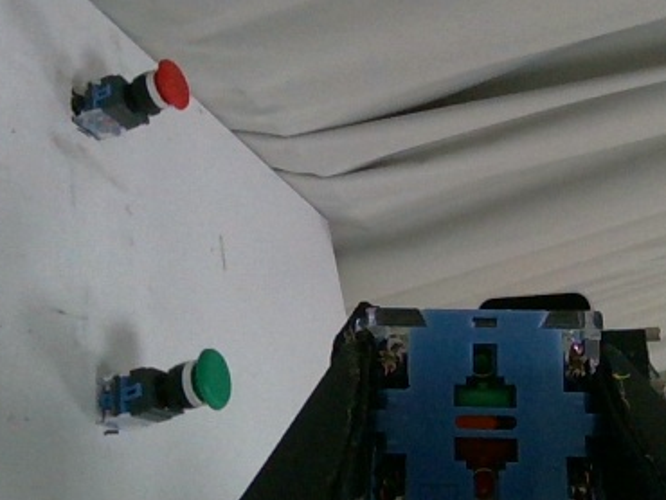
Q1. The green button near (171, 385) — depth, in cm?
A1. The z-distance from the camera to the green button near (171, 385) is 44.7 centimetres.

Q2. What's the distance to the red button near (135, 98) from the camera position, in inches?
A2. Looking through the camera, the red button near (135, 98) is about 19.9 inches away.

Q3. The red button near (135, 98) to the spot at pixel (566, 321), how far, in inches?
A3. The actual distance between the red button near (135, 98) and the spot at pixel (566, 321) is close to 18.2 inches.

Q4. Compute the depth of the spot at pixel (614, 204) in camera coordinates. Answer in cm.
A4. Looking through the camera, the spot at pixel (614, 204) is about 101.2 centimetres away.

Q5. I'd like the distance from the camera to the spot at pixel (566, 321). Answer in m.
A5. The depth of the spot at pixel (566, 321) is 0.090 metres.

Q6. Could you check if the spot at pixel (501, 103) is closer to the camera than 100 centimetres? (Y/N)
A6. Y

